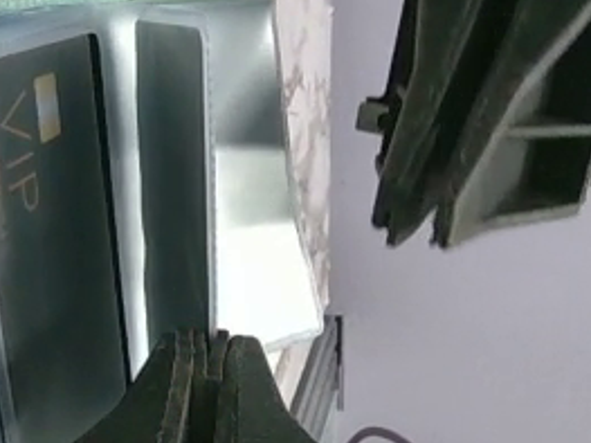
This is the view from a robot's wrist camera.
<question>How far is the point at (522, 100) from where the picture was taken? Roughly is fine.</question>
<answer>207 mm.</answer>
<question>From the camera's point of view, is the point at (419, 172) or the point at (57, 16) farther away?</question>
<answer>The point at (419, 172).</answer>
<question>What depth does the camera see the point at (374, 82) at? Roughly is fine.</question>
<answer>720 mm.</answer>
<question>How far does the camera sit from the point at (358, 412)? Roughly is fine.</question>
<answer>815 mm.</answer>
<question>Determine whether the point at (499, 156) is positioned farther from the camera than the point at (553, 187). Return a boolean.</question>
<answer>False</answer>
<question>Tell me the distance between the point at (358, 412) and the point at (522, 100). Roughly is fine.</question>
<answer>641 mm.</answer>
